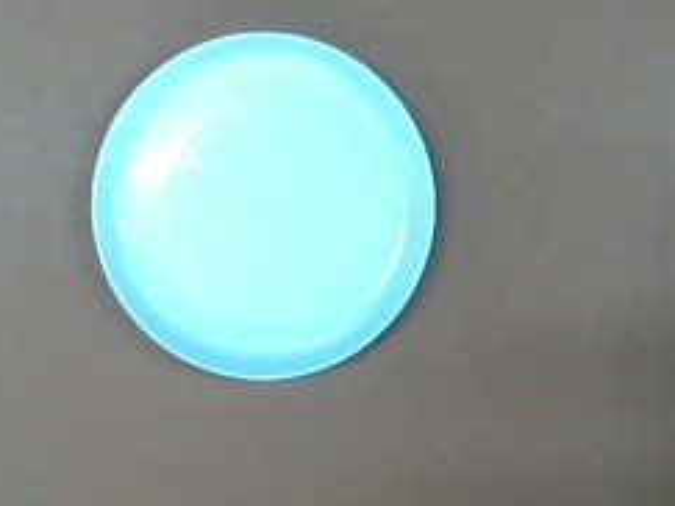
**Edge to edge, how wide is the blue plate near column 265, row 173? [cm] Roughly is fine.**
Looks like 18 cm.

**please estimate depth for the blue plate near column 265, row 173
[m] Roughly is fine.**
The camera is 0.59 m from the blue plate near column 265, row 173.

